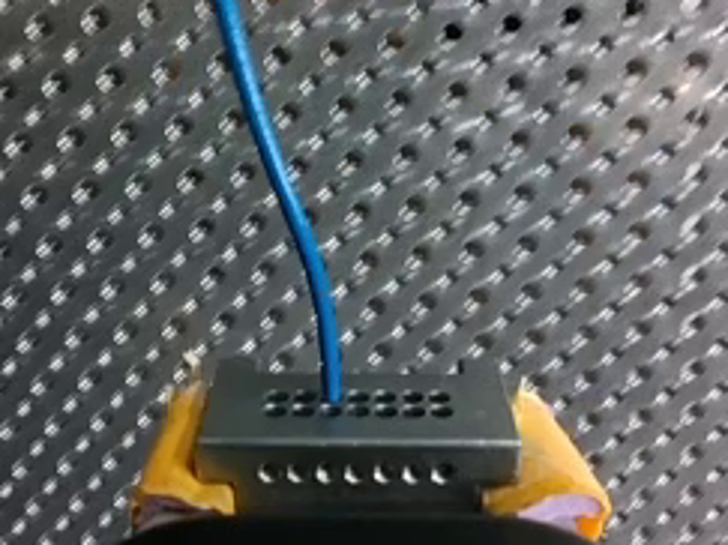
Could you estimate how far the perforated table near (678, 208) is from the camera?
~33 centimeters.

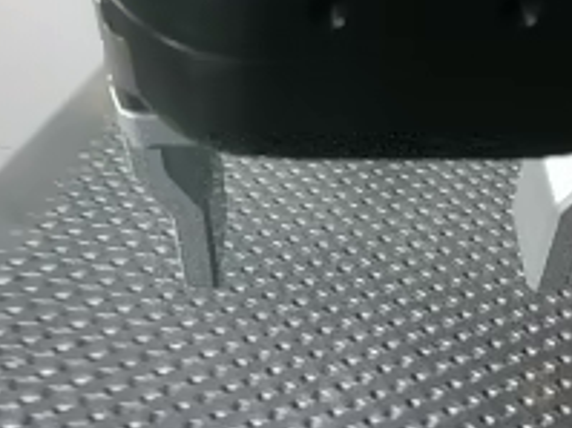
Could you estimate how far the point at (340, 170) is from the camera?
~66 centimeters.

